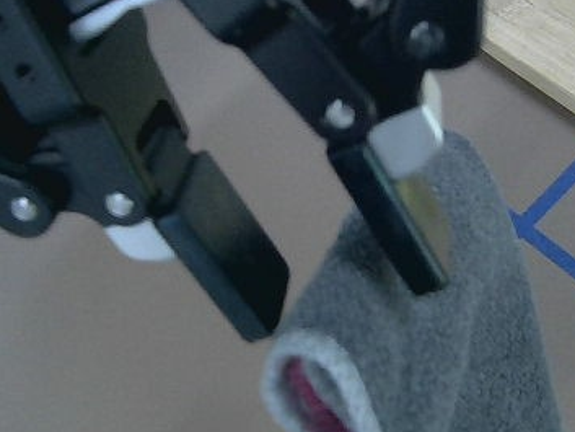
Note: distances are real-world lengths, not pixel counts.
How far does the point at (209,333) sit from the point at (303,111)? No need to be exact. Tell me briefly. They're about 15 in apart.
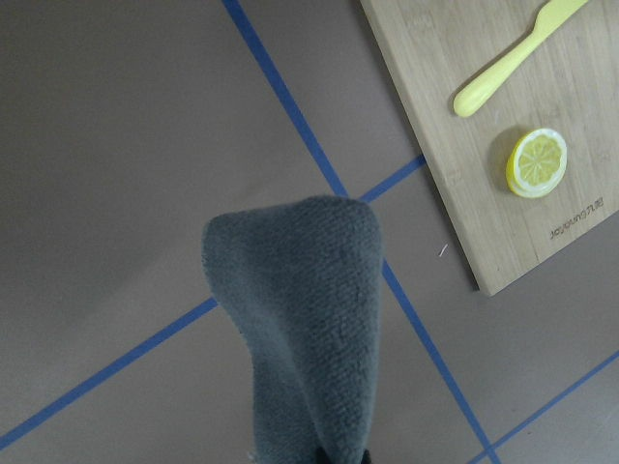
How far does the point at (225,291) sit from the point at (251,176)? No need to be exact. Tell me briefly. They're about 8 in apart.
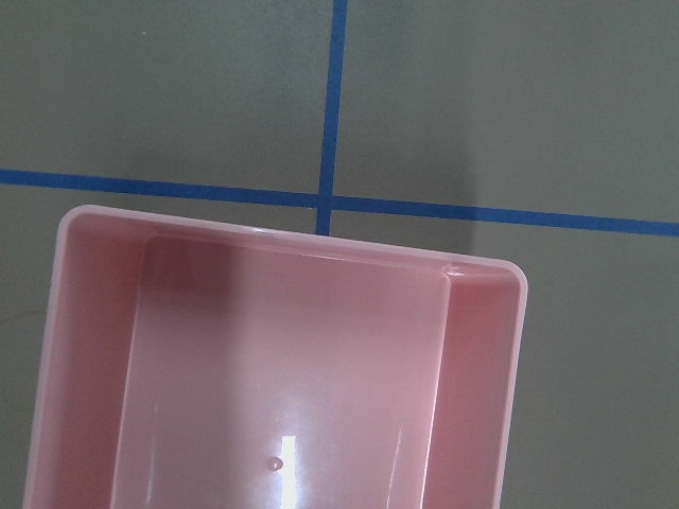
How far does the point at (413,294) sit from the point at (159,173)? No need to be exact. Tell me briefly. They're about 8 in apart.
